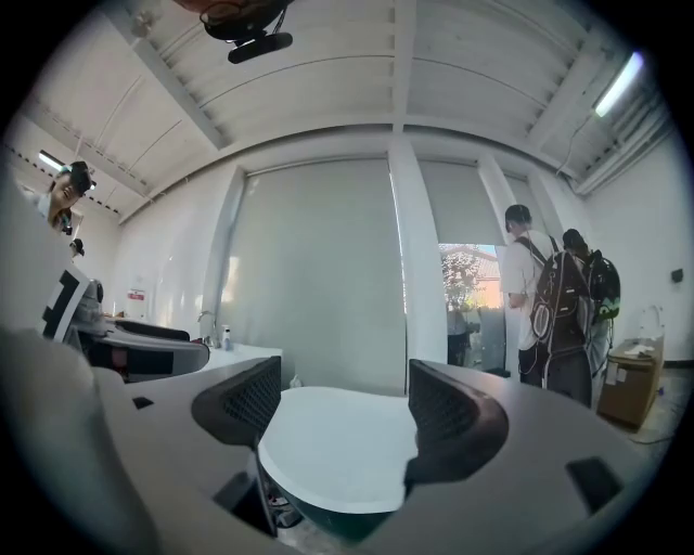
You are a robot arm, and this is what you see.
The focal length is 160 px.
### Depth to point <349, 210>, please.
a) 0.6 m
b) 1.3 m
b) 1.3 m

### How far is point <272, 231> from where the picture was taken?
a) 1.3 m
b) 0.7 m
a) 1.3 m

### At what distance from the camera does point <238, 184> appear?
a) 0.8 m
b) 1.5 m
b) 1.5 m

### What is the true 3D distance from point <198, 314> to point <455, 249>?
a) 12.0 m
b) 6.8 m
c) 2.2 m
d) 3.8 m
c) 2.2 m

### Quick check: how far is point <238, 184> from point <272, 231>?
a) 0.5 m
b) 0.8 m
c) 1.2 m
d) 0.4 m
b) 0.8 m

### How far off is point <218, 168> from whoever took this picture?
a) 1.5 m
b) 0.7 m
a) 1.5 m

### Please determine how far apart point <349, 210> and point <218, 168> are.
a) 1.7 m
b) 3.6 m
a) 1.7 m

### camera to point <374, 260> distance pls
a) 0.6 m
b) 1.2 m
b) 1.2 m

